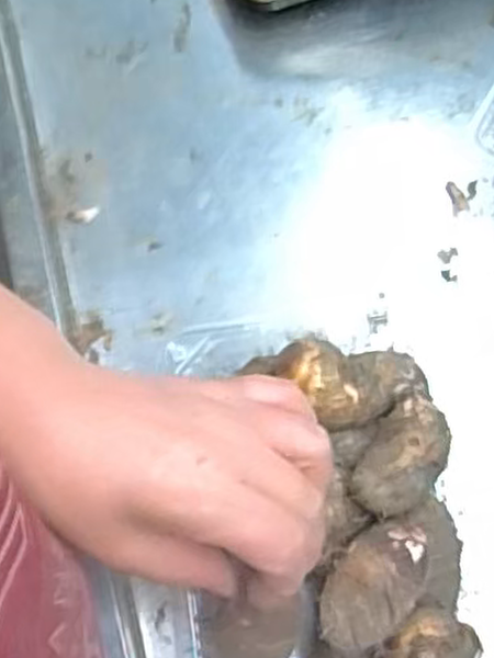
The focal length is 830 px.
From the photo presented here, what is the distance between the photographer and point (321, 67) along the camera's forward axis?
468 mm

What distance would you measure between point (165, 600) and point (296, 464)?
0.393 feet

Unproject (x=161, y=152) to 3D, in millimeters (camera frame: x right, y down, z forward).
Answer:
(-47, -97, 456)

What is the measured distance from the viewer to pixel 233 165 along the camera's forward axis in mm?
451

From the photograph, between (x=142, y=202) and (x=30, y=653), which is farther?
(x=142, y=202)

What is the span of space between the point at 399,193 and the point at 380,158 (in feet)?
0.08

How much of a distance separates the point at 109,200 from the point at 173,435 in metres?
0.20

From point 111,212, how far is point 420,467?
0.22 m

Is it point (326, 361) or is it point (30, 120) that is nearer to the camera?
point (326, 361)

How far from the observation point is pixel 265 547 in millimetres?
280

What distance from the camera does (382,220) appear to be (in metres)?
0.43

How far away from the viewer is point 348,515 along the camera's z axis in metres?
0.34

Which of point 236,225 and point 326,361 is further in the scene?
point 236,225

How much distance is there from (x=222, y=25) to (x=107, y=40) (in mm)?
67

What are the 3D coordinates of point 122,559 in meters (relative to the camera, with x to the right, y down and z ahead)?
(-0.044, 0.081, 0.304)

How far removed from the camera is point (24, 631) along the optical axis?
231 millimetres

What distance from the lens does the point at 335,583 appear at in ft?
1.07

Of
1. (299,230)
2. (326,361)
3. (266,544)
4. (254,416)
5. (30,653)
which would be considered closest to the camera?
(30,653)

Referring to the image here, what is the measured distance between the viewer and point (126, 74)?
479mm

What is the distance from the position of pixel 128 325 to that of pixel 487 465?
0.626 ft

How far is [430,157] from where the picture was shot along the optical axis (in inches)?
17.26

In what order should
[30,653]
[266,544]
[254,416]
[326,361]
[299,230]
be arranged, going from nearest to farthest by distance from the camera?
[30,653] < [266,544] < [254,416] < [326,361] < [299,230]

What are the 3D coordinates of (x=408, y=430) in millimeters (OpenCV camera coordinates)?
(66, 42, 339)
